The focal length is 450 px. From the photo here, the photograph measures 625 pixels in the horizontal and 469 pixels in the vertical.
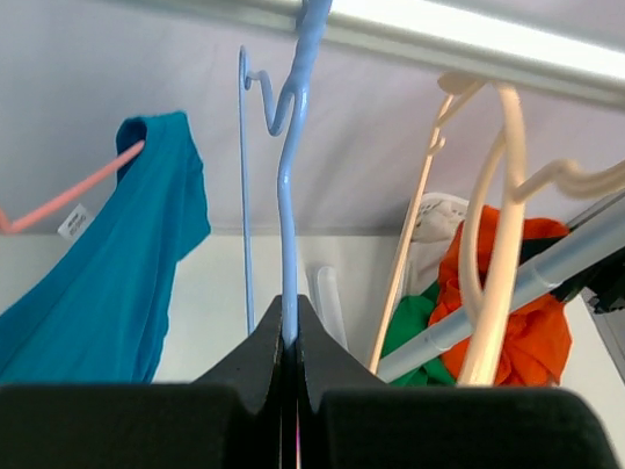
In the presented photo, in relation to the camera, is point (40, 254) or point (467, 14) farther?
point (40, 254)

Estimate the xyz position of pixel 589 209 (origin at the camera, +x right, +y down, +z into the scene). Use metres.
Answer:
(0.540, -0.048, 0.899)

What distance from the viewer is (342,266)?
698 millimetres

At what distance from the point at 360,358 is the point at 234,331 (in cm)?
17.7

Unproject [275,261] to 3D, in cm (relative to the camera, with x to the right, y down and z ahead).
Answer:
(-5.5, 4.0, 66.6)

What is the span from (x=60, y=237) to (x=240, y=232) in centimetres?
24.3

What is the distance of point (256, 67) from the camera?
0.44 m

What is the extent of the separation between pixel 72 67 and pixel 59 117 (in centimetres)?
6.5

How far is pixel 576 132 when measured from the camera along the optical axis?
65.7 cm

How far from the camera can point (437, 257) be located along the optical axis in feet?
2.09

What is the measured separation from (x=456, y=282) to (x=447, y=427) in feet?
1.84

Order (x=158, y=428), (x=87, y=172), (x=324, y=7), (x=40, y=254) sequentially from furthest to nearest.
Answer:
(x=40, y=254), (x=87, y=172), (x=324, y=7), (x=158, y=428)

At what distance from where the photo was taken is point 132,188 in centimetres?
27.4

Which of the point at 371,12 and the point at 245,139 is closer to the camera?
the point at 371,12

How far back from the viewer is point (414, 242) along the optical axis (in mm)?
668

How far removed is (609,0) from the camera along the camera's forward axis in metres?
0.46

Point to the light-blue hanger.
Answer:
[285, 179]

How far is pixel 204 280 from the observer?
0.62m
